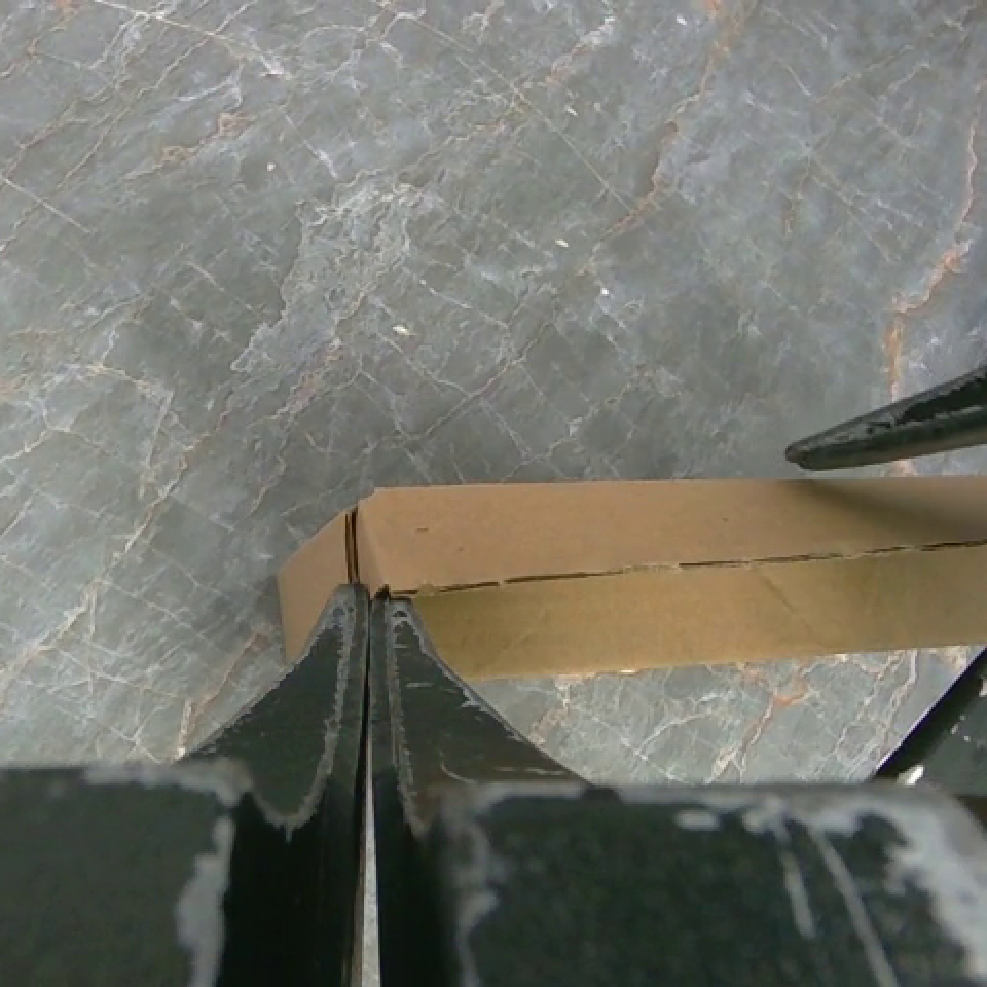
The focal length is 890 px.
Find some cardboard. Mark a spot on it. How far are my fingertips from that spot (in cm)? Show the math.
Where the fingertips would meet: pixel (370, 607), depth: about 14.9 cm
Cardboard: pixel (570, 576), depth: about 15.2 cm
Forward = object depth - fingertip depth = 15.2 - 14.9 = 0.3 cm
Right of the fingertips: about 3.4 cm
Down from the fingertips: about -0.5 cm
Total distance = sqrt(forward^2 + right^2 + down^2) = sqrt(0.3^2 + 3.4^2 + (-0.5)^2) = 3.4 cm
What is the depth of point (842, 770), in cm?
30.7
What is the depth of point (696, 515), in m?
0.167
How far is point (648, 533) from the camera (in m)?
0.162
